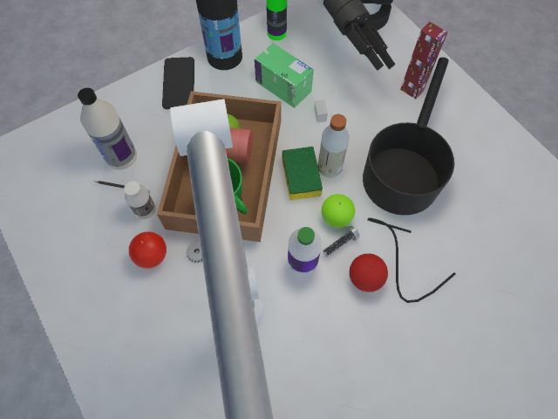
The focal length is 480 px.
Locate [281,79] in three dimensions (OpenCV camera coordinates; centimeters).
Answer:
(0.5, -28.9, 107.2)

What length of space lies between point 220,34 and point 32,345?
1.352 metres

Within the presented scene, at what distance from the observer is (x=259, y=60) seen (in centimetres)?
108.5

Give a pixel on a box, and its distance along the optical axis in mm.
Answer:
(283, 75), 1066 mm

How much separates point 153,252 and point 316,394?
0.398m

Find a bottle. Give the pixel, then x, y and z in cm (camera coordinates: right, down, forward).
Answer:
[106, 130], at (-33.3, -15.3, 92.7)

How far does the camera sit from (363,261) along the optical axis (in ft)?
2.938

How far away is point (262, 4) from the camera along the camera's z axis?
247.4 cm

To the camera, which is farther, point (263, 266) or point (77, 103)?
point (77, 103)

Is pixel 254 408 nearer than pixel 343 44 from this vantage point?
Yes

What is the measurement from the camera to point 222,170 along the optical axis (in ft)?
1.708

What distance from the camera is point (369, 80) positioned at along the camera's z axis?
115.8cm

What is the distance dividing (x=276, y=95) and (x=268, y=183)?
26.6 cm

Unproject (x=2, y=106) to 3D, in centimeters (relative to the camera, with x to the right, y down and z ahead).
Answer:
(-127.1, -47.0, 220.3)

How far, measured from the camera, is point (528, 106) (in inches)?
86.47

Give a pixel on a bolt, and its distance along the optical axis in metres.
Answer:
(343, 239), 0.960 metres

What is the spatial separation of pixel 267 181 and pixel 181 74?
39.6 centimetres

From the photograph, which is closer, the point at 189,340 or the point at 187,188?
the point at 189,340

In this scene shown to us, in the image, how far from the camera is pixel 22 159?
106.6cm

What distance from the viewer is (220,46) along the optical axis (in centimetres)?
110.1
